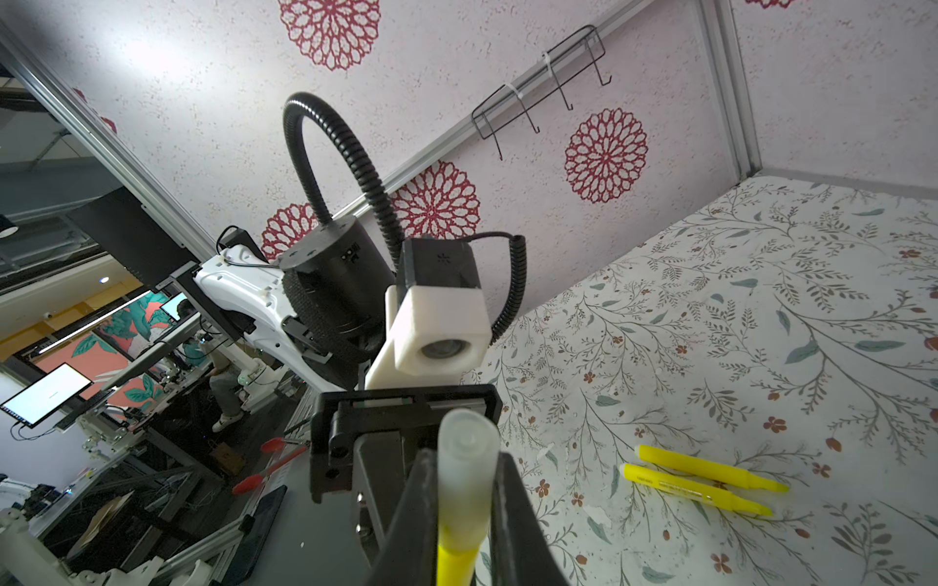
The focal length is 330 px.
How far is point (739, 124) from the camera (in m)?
0.645
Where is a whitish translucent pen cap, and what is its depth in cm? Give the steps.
Position in the image: (467, 440)
Edge pixels: (438, 478), (493, 482)
Span in pixels = √((493 - 438)² + (482 - 478)²) = 55 px
Actual span ≈ 1.4 cm
Depth = focal length × actual span / span in pixels = 330 × 1.4 / 55 = 8.4 cm
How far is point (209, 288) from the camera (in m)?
0.369
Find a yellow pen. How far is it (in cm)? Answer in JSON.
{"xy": [669, 483], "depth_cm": 32.8}
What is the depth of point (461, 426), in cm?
8.8
